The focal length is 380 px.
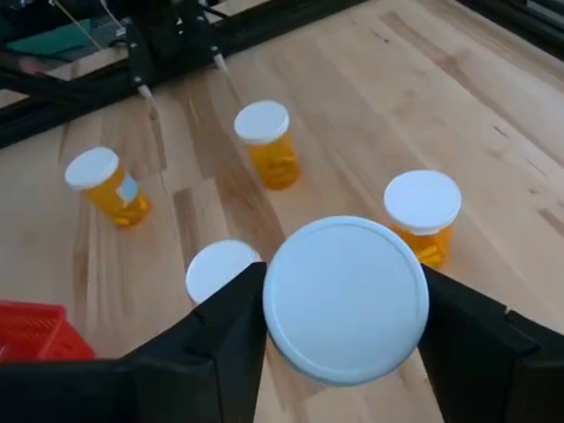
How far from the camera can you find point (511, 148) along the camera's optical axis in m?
0.31

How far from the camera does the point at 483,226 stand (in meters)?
0.27

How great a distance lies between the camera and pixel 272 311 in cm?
8.0

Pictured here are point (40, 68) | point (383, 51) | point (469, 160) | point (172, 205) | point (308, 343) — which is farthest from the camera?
point (40, 68)

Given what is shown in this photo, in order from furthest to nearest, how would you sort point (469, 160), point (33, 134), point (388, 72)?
1. point (33, 134)
2. point (388, 72)
3. point (469, 160)

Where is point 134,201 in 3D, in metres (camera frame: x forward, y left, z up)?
(0.360, 0.135, 0.009)

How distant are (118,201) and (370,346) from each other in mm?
320

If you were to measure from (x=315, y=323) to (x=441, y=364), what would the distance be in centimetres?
3.0

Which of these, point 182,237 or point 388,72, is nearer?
point 182,237

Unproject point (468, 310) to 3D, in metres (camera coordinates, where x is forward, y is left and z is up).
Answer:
(0.072, -0.037, -0.019)

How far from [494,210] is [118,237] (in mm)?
328

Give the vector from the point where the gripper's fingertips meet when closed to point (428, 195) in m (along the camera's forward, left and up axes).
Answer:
(0.116, -0.070, 0.028)

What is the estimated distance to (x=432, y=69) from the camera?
400 mm

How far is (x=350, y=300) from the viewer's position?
0.08 metres

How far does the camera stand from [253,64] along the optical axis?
0.50 m

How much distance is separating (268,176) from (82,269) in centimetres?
18.8

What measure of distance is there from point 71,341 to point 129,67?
0.40m

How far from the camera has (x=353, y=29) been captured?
494mm

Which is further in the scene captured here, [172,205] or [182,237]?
[172,205]

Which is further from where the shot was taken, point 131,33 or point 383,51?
point 131,33

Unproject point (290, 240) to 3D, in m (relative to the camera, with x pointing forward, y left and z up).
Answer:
(0.085, -0.002, -0.006)

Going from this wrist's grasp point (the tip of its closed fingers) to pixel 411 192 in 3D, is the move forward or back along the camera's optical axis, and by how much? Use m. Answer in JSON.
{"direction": "forward", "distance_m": 0.121}

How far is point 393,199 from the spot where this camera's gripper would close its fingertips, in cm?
13.4

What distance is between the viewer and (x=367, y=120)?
378 mm

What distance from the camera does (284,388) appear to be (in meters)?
0.24

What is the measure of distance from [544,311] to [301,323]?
0.728 ft

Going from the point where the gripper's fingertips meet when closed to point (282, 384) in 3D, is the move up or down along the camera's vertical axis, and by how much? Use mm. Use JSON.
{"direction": "down", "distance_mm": 93}
